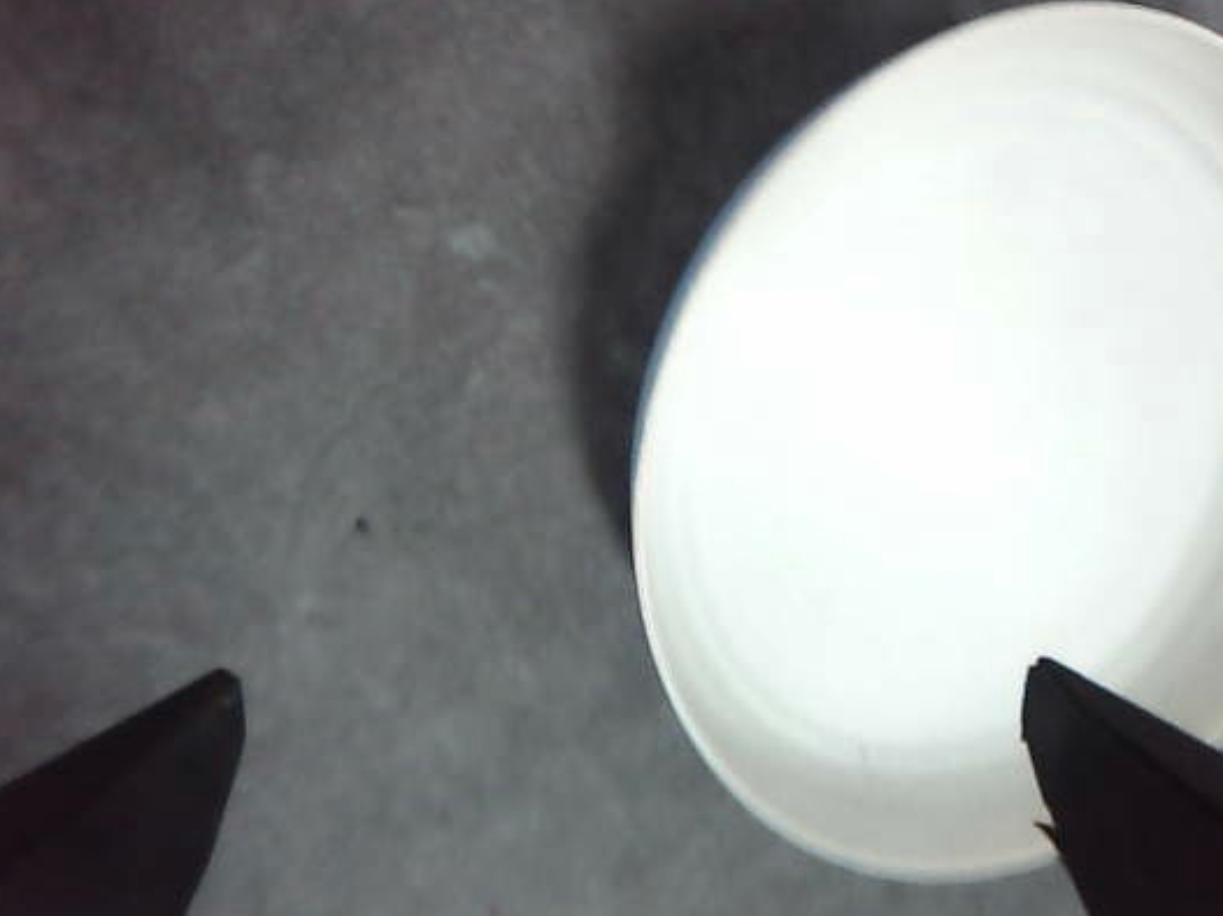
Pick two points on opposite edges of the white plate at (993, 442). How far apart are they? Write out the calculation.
True size ≈ 20.1 cm
Edge pixels: (997, 17), (997, 877)
Size in pixels = 877 − 17 = 860 px
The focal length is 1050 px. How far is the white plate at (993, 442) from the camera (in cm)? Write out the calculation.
Distance = focal length × true size / size in pixels = 1050 × 20.1 / 860 = 24.5 cm
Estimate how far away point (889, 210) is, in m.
0.241
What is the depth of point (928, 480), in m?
0.266
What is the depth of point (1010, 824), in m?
0.274
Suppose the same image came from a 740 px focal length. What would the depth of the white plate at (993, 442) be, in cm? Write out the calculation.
Distance = focal length × true size / size in pixels = 740 × 20.1 / 860 = 17.3 cm
